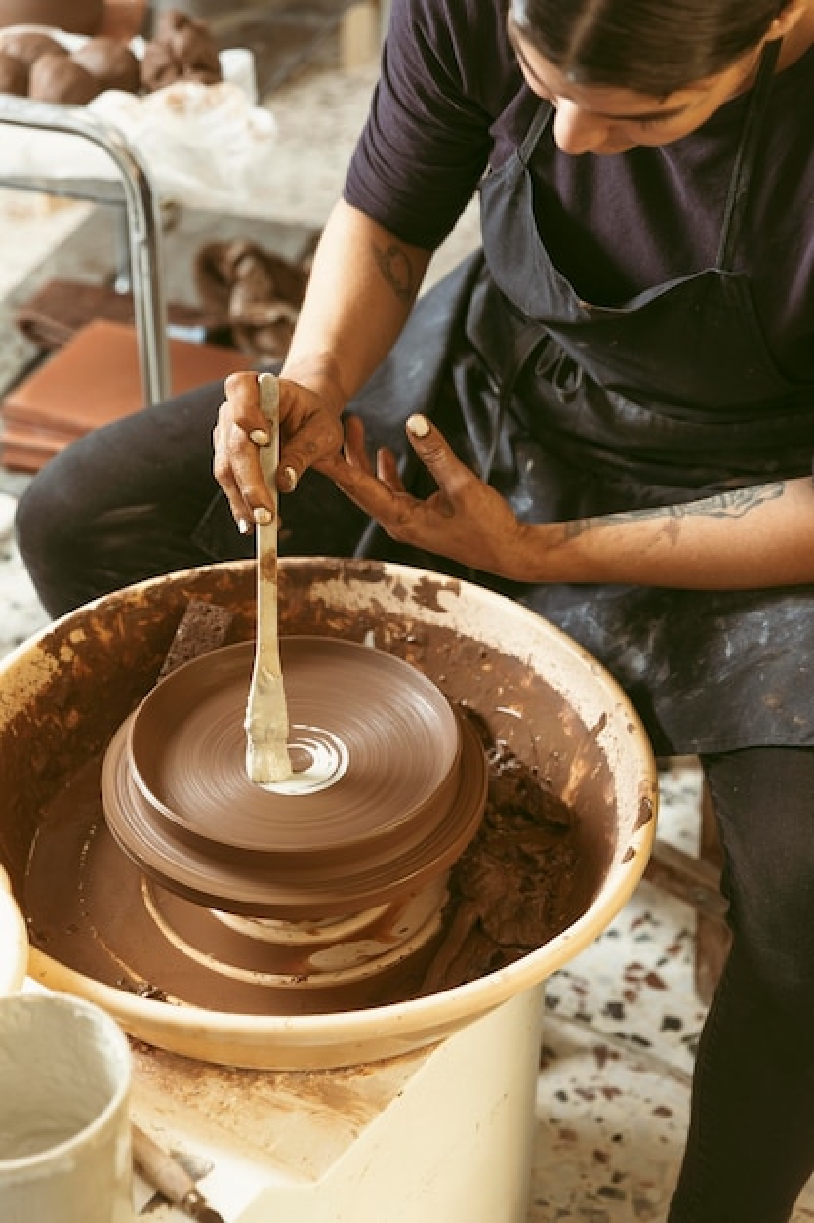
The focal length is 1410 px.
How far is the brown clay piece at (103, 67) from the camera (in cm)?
271.1
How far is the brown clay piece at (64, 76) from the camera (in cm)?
264.6
